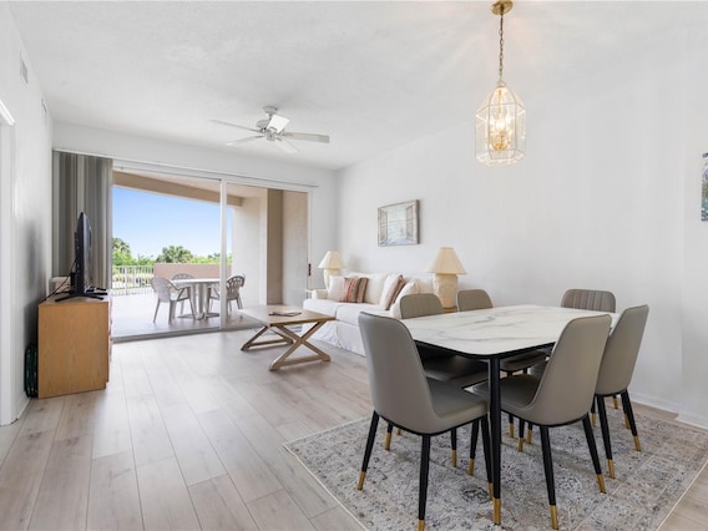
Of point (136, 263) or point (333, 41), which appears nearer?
point (333, 41)

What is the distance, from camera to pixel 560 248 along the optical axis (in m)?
3.53

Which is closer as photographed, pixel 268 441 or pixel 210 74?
pixel 268 441

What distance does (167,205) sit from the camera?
5.93 m

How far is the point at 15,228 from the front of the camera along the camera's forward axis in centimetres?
268

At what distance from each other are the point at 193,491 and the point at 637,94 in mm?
4073

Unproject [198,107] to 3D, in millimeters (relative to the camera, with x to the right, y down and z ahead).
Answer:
(-1636, -1667, 4112)

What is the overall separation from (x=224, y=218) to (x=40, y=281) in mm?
2583

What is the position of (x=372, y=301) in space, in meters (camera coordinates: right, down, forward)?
(0.25, 0.49, 5.26)

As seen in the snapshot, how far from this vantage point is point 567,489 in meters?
1.83

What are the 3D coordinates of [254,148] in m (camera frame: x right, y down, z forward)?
(-1.44, -1.70, 5.65)

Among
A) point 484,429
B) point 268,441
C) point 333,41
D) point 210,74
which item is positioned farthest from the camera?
point 210,74

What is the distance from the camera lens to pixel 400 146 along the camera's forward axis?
17.8ft

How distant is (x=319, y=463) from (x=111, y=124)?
4673 millimetres

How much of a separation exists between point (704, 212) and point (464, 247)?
227cm

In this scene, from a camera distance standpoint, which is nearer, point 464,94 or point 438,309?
point 438,309

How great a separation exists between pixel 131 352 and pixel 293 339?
2000 mm

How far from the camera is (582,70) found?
313 cm

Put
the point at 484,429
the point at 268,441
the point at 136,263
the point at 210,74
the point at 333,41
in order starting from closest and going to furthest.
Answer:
the point at 484,429 < the point at 268,441 < the point at 333,41 < the point at 210,74 < the point at 136,263

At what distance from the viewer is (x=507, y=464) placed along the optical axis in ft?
6.81

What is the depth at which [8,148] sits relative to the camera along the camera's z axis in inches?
102

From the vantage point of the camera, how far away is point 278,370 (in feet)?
12.5

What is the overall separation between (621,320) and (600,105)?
2305mm
